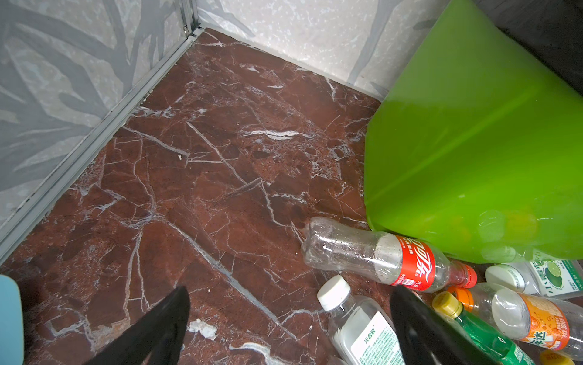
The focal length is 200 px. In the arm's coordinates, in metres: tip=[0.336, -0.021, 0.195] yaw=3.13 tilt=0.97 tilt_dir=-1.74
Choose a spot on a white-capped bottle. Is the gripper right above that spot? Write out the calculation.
White-capped bottle: pixel (356, 328)
Spot straight below the gripper: (255, 299)
Gap right in the image ≈ 0.109 m
Gap up in the image ≈ -0.028 m
Image right, in the arm's axes = (cos(yaw), sin(yaw)) = (cos(3.13), sin(3.13)) = (-1.000, 0.012)
Image up, in the arm's axes = (-sin(yaw), cos(yaw)) = (-0.012, -1.000)
Move = gap right × image right + gap up × image up = 0.109 × (-1.000, 0.012) + (-0.028) × (-0.012, -1.000) = (-0.109, 0.029) m
New position = tip + move = (0.336, -0.021) + (-0.109, 0.029) = (0.227, 0.008) m
Length of the move = √((-0.109)² + 0.029²) = 0.113 m
Lined up (within 0.02 m)? 0.113 ≥ 0.02, so no
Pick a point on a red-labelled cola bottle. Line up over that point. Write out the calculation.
Red-labelled cola bottle: pixel (378, 258)
Spot straight below the gripper: (255, 299)
Gap right in the image ≈ 0.143 m
Gap up in the image ≈ 0.041 m
Image right, in the arm's axes = (cos(yaw), sin(yaw)) = (cos(3.13), sin(3.13)) = (-1.000, 0.012)
Image up, in the arm's axes = (-sin(yaw), cos(yaw)) = (-0.012, -1.000)
Move = gap right × image right + gap up × image up = 0.143 × (-1.000, 0.012) + 0.041 × (-0.012, -1.000) = (-0.143, -0.039) m
New position = tip + move = (0.336, -0.021) + (-0.143, -0.039) = (0.193, -0.060) m
Length of the move = √((-0.143)² + (-0.039)²) = 0.148 m
Lined up before the move (within 0.02 m)? 0.148 ≥ 0.02, so no
